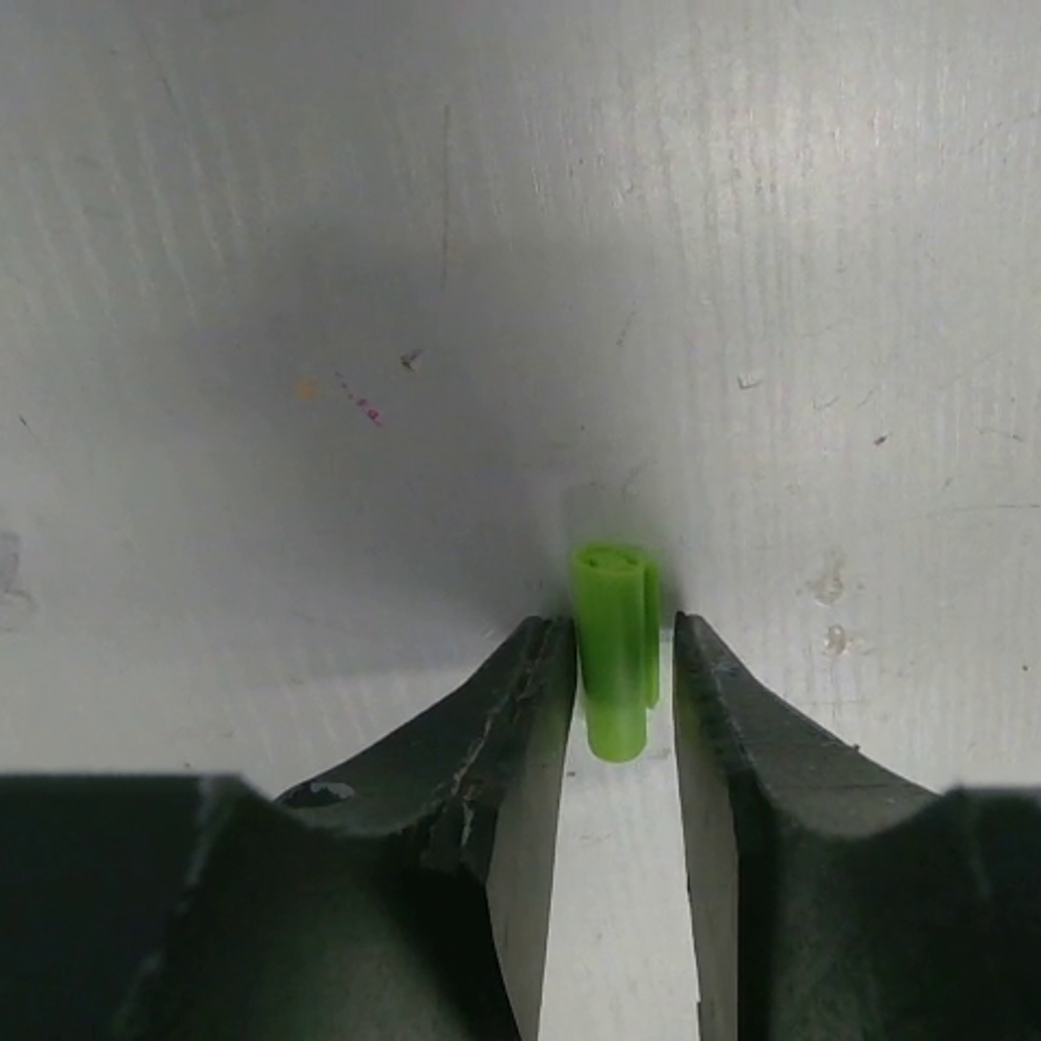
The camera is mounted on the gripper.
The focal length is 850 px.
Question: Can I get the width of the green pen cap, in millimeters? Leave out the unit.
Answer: 14

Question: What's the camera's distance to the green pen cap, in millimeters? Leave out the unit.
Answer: 139

